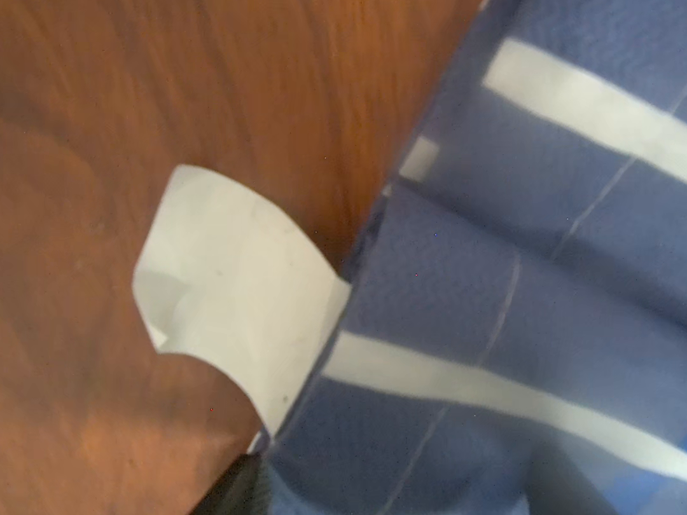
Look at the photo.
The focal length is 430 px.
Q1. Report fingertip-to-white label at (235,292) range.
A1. approximately 5.0 cm

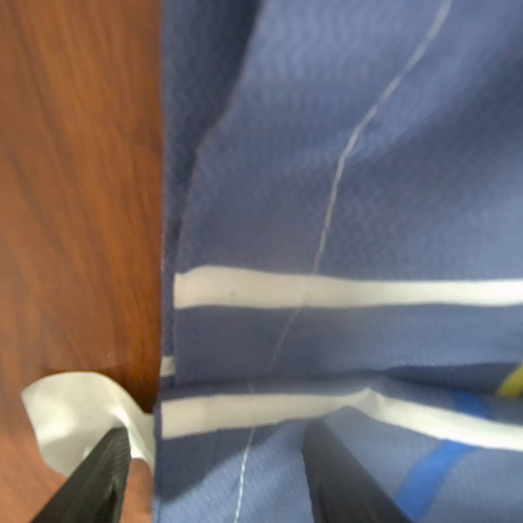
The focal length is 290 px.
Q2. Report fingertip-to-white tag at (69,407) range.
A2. approximately 4.7 cm

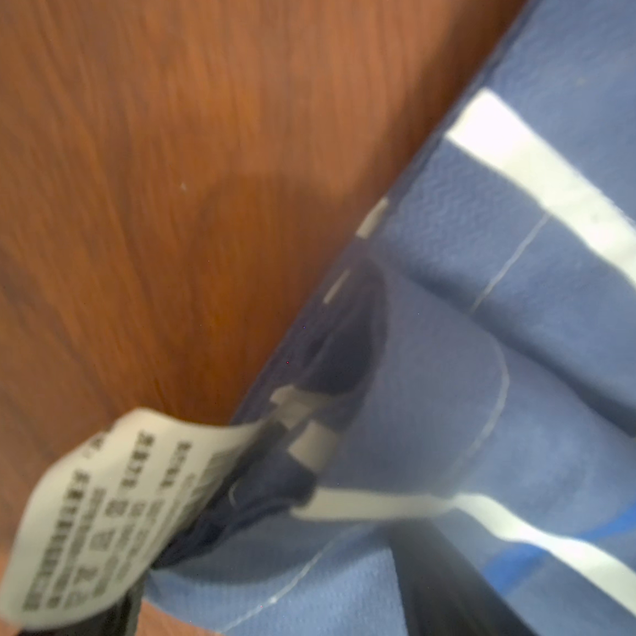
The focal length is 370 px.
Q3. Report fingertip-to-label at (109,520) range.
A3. approximately 4.7 cm

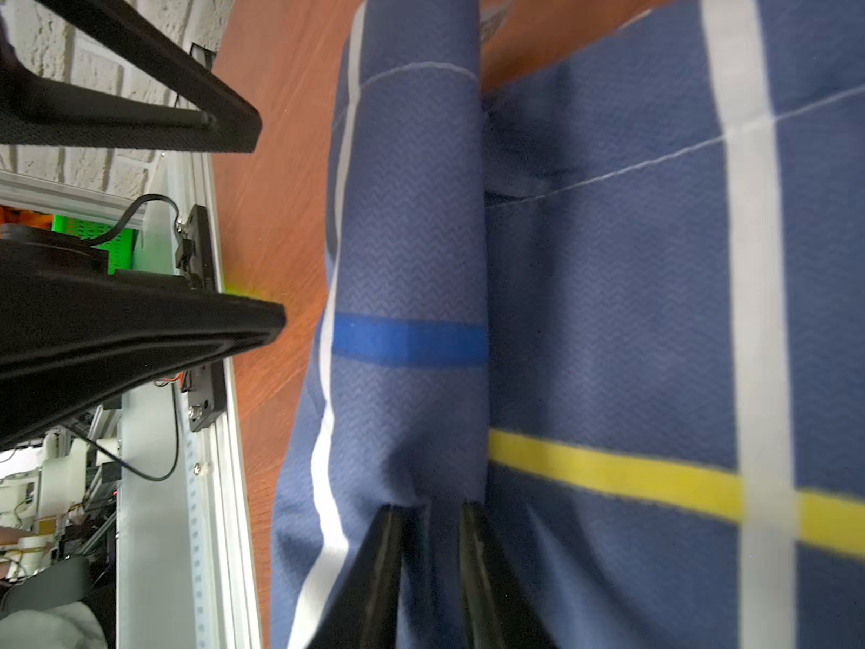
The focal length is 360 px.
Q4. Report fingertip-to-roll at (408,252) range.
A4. approximately 6.7 cm

